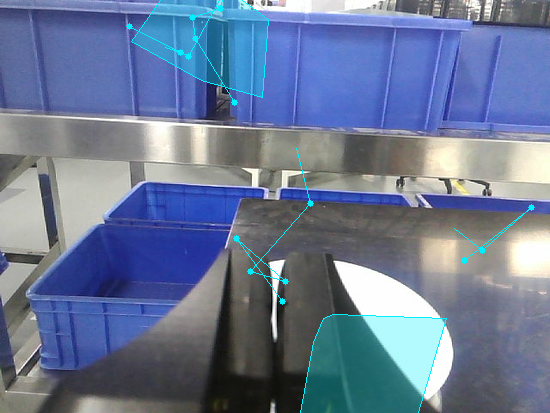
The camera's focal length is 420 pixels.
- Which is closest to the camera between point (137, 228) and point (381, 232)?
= point (381, 232)
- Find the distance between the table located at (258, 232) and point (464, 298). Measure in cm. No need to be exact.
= 24
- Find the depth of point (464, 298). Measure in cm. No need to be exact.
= 40
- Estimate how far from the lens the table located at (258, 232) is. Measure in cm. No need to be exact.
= 53
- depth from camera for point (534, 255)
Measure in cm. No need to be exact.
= 49
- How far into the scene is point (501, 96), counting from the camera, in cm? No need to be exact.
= 75
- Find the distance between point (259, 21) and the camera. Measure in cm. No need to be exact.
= 62
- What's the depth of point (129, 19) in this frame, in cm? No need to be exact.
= 59
